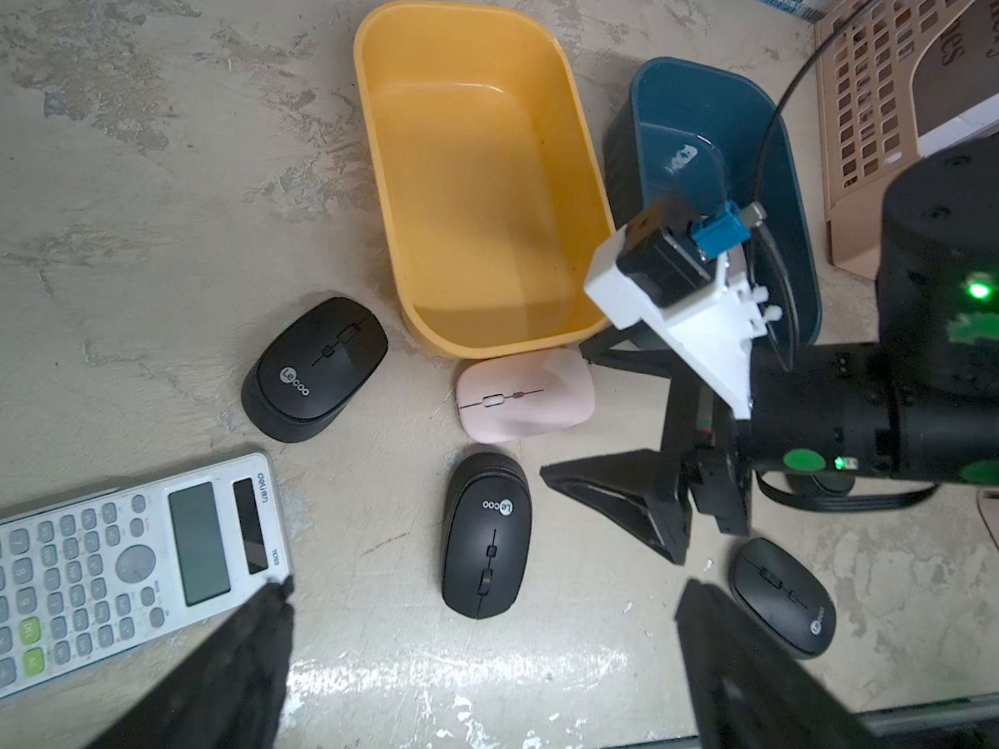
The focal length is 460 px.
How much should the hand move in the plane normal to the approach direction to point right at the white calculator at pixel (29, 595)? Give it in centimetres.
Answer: left by 23.7 centimetres and down by 12.0 centimetres
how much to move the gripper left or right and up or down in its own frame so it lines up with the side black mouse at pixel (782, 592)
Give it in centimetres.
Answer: right by 22.3 centimetres and down by 23.4 centimetres
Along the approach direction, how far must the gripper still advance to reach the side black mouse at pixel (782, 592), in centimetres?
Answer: 17.6 centimetres
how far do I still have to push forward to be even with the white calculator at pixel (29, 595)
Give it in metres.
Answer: 0.090 metres
